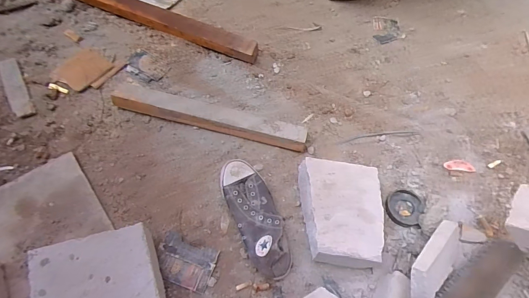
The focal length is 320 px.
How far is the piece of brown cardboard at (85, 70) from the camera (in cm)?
87.2
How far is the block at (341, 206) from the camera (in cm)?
67.7
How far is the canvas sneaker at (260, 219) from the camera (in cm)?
68.2
